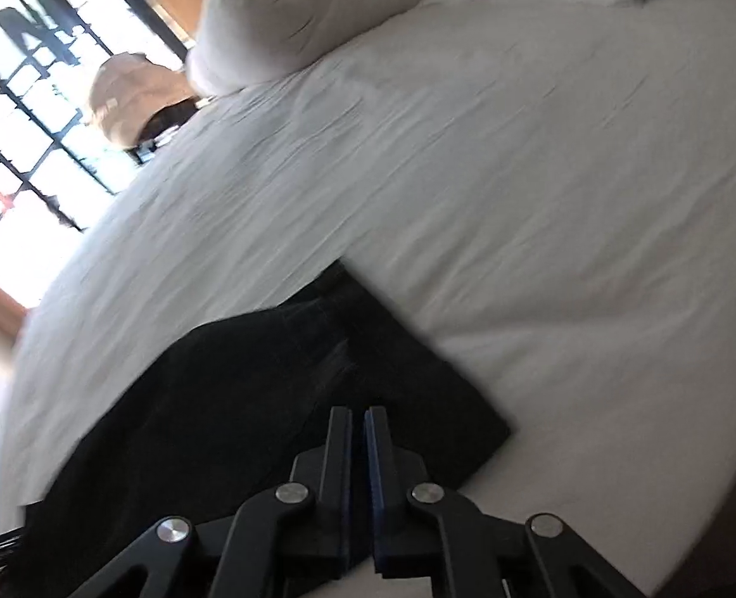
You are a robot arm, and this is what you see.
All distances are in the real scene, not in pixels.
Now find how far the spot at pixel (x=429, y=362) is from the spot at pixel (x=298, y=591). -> It comes to 130 mm.
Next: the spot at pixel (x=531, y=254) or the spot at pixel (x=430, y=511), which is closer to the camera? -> The spot at pixel (x=430, y=511) sits closer.
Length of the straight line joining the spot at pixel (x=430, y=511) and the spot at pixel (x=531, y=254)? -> 162 mm or so.
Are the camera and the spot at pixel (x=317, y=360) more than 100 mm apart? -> Yes
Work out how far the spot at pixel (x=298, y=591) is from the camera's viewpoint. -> Roughly 143 mm.
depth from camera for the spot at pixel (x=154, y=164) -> Estimated at 967 mm.
